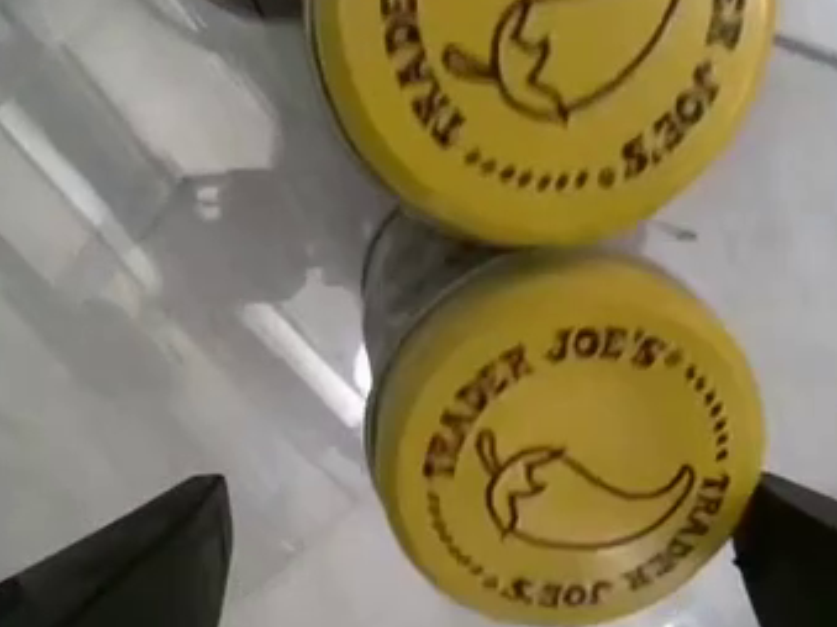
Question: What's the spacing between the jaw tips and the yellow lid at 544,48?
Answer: 0.058 metres

